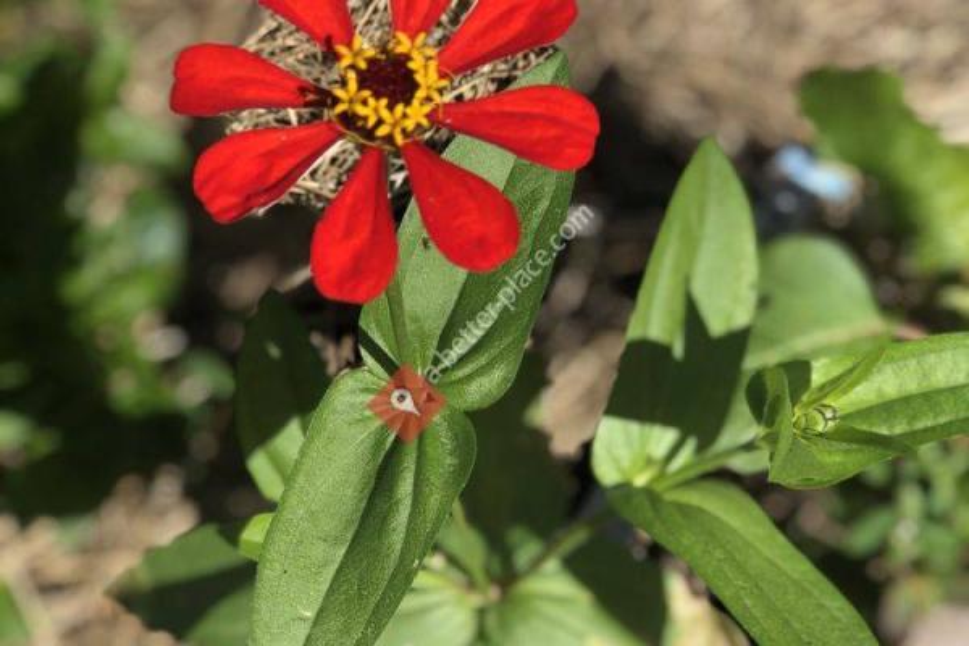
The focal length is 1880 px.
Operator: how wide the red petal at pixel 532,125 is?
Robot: For the red petal at pixel 532,125, the width is 10mm.
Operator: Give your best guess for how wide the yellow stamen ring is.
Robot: The width across the yellow stamen ring works out to 17mm.
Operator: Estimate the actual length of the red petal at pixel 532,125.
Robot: In the real world, the longest dimension of the red petal at pixel 532,125 is about 23mm.
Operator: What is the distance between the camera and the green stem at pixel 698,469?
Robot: Measured from the camera, the green stem at pixel 698,469 is 296mm away.
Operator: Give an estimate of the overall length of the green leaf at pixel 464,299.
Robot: Measured along its longest side, the green leaf at pixel 464,299 is about 51mm.
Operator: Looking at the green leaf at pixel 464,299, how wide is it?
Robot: To fit around the green leaf at pixel 464,299, the fingers should spread 22mm.
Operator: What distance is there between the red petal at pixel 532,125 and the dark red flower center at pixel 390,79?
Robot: Straight-line distance, the red petal at pixel 532,125 to the dark red flower center at pixel 390,79: 24mm.
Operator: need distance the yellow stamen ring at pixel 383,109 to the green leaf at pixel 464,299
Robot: The direct distance between the yellow stamen ring at pixel 383,109 and the green leaf at pixel 464,299 works out to 31mm.
